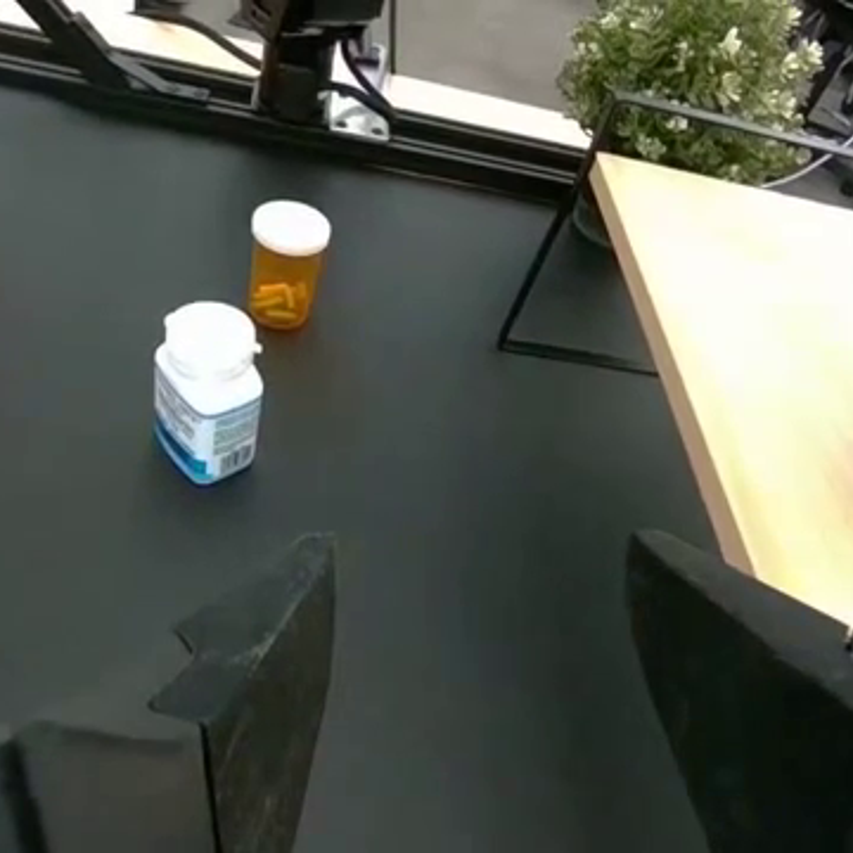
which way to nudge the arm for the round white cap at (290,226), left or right left
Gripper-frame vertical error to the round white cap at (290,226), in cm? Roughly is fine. 1 up
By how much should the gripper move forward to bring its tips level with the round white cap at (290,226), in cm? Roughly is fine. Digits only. 36
